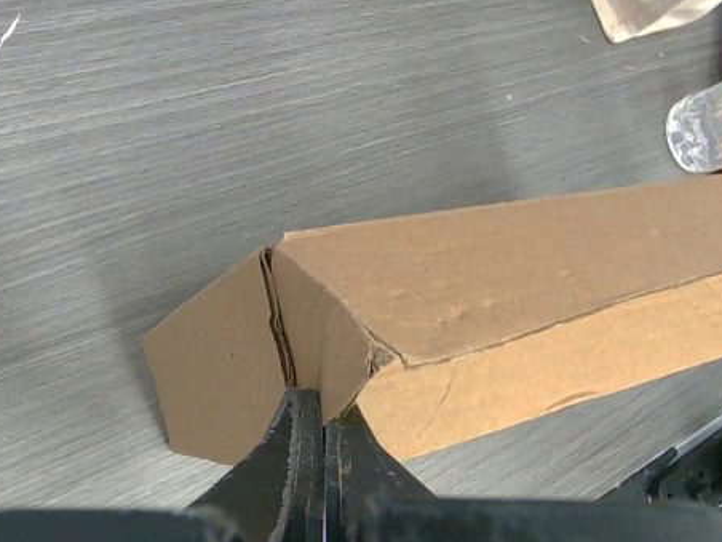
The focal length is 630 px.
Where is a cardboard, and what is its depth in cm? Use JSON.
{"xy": [468, 323], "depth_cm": 14.2}
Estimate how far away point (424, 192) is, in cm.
39.5
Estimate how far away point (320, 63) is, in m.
0.37
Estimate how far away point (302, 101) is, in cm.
36.0
